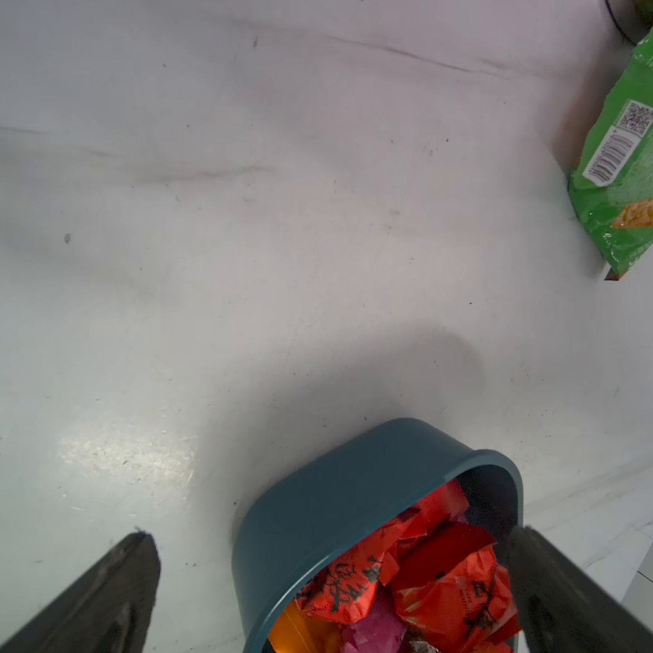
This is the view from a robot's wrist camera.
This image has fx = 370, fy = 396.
Determine whether the green snack packet at pixel (633, 178) is positioned to the right of the gripper in the frame. -> Yep.
Determine whether the white barcode label at pixel (622, 139) is positioned to the right of the gripper in the frame. -> Yep.
Up or down in the image to point at the green snack packet at pixel (633, 178)? -> The gripper should go up.
Is the green snack packet at pixel (633, 178) beyond where the jaws end up after a 36 cm advance along their pointing direction? -> Nope.
Would moving the gripper 10 cm in its pointing direction leave it still before the white barcode label at pixel (622, 139)? -> Yep.
Please report the up or down distance, in the wrist camera image, between the gripper's pointing line and the white barcode label at pixel (622, 139). -> The white barcode label at pixel (622, 139) is 8.4 cm up.
